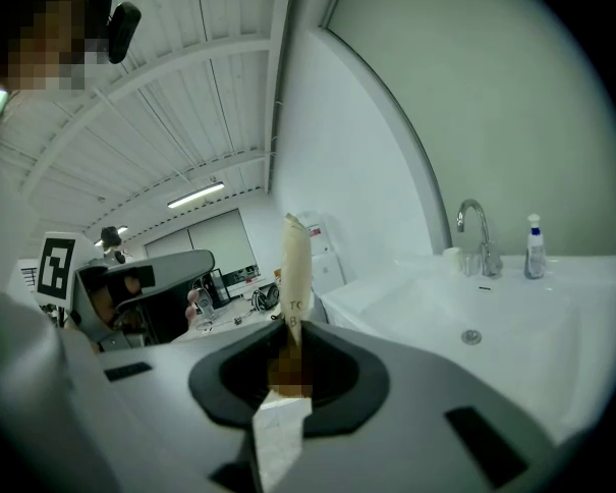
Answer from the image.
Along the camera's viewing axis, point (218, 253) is 396.4 cm out.
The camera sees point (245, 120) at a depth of 164.7 cm.
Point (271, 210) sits 428.3 cm from the camera.
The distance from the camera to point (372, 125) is 62.9 cm.
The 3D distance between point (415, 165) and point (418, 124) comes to 21.2 cm.
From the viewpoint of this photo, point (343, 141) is 87.3 cm away.
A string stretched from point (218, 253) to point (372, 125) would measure 446.2 cm.
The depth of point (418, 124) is 52.8 cm.
